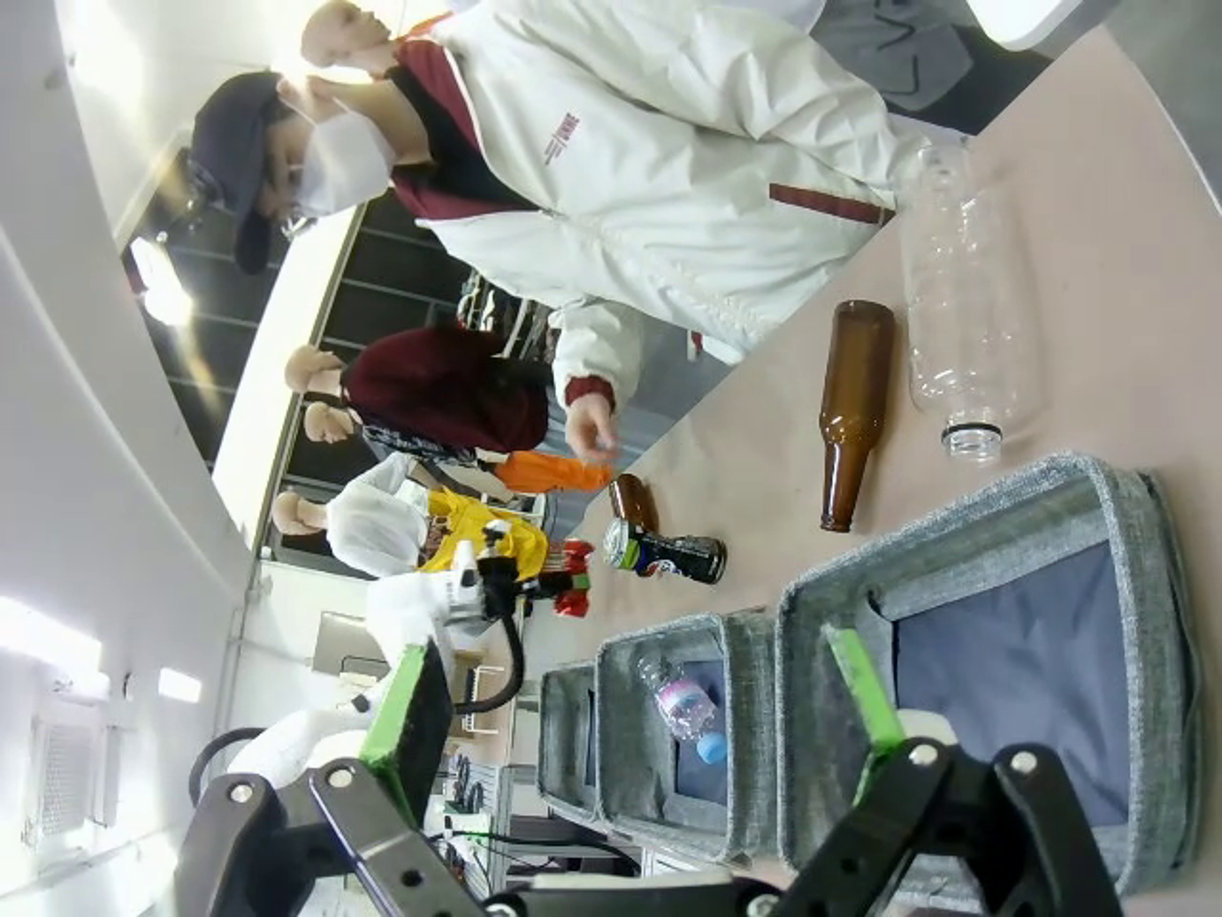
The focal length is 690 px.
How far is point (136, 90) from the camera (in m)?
2.429
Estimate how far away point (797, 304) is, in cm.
79.1
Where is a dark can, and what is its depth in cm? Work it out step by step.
Position in the image: (634, 549)
Opposite edges: (604, 542), (723, 566)
Apparent span = sqrt((723 - 604)**2 + (566 - 542)**2) = 121 px
True span ~ 13.9 cm
Depth = focal length * true span / apparent span = 690 * 13.9 / 121 = 79.3 cm
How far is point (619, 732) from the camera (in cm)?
78.3
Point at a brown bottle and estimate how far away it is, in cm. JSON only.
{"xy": [863, 325], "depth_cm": 54.7}
